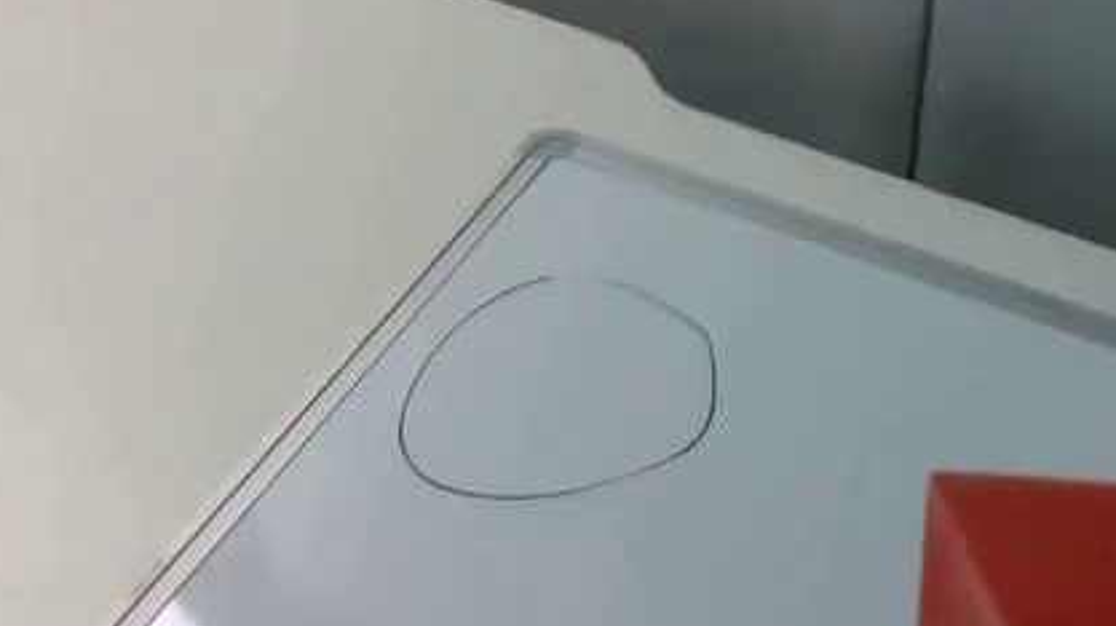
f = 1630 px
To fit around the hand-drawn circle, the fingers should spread 5 in.
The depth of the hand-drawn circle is 27 in.
